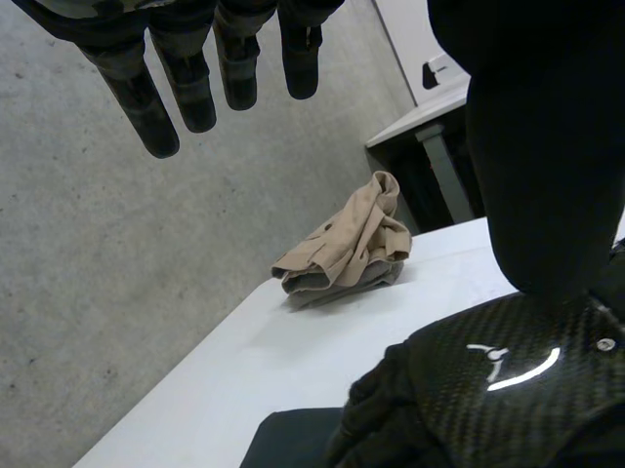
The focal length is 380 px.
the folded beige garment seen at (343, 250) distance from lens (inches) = 22.9
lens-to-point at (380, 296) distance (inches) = 23.7
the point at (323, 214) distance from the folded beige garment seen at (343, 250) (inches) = 30.3
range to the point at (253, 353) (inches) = 24.8
